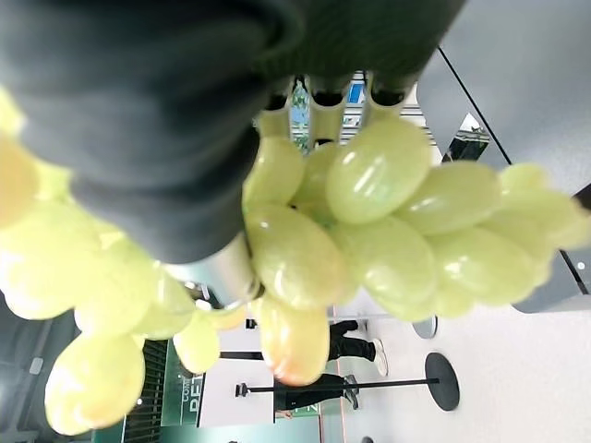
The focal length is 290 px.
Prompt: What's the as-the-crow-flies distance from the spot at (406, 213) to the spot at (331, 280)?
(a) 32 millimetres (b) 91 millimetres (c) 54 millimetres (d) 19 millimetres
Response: a

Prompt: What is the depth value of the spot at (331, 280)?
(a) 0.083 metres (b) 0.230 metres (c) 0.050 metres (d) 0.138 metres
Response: a

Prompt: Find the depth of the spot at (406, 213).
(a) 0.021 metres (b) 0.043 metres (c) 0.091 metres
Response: c

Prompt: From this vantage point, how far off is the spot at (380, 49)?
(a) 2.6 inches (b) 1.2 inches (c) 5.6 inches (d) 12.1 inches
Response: a

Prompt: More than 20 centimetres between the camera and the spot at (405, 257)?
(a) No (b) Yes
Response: a

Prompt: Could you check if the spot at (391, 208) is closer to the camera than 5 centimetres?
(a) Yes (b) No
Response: b

